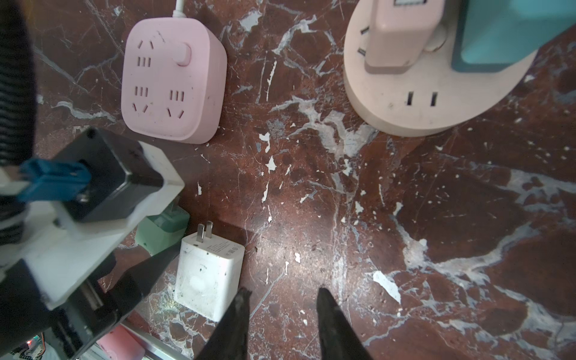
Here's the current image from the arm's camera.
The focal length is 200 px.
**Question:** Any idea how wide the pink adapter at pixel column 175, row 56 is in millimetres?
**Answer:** 100

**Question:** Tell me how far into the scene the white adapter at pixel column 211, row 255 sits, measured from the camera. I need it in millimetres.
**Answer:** 175

